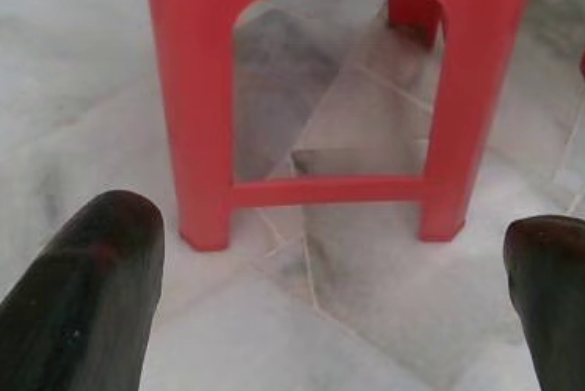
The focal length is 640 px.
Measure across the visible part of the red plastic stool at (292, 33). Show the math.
Physical size: about 26.4 cm
Edges: (156, 33), (515, 33)
Size in pixels = 515 - 156 = 359 px
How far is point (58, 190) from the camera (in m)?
0.79
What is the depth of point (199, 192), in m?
0.64
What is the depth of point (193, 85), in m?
0.50
